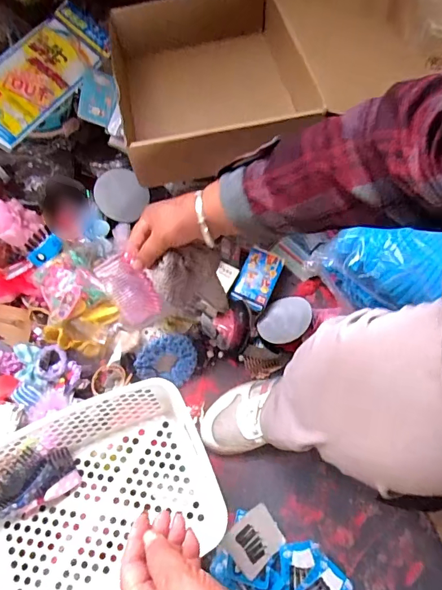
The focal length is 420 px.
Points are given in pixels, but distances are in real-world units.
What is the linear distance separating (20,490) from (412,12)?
105.5cm

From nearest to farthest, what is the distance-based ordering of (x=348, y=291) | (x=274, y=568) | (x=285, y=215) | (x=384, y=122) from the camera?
(x=384, y=122), (x=285, y=215), (x=274, y=568), (x=348, y=291)

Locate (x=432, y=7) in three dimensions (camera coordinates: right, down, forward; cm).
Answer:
(36.6, -49.8, 73.4)

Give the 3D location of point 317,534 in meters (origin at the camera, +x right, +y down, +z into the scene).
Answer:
(0.142, 0.352, 0.624)

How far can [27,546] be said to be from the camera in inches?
20.09

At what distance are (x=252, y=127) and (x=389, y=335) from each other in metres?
0.382

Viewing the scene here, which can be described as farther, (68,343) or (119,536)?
(68,343)

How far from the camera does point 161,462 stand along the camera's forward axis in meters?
0.554

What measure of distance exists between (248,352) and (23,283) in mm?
390

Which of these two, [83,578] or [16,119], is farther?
[16,119]

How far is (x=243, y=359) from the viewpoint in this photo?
2.338 ft

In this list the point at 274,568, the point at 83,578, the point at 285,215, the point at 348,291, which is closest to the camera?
the point at 285,215

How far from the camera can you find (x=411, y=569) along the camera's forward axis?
2.007 ft

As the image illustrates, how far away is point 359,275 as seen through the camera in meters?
0.623

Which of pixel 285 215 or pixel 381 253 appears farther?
pixel 381 253

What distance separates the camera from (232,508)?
637 millimetres

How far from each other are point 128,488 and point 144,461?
0.120 ft

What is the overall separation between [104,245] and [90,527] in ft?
1.344

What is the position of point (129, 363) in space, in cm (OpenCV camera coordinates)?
(-14.1, 10.6, 64.8)

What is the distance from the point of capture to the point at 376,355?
0.259 meters

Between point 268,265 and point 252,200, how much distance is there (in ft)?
1.057

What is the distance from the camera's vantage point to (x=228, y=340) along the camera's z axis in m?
0.709

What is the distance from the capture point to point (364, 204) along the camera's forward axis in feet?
1.214
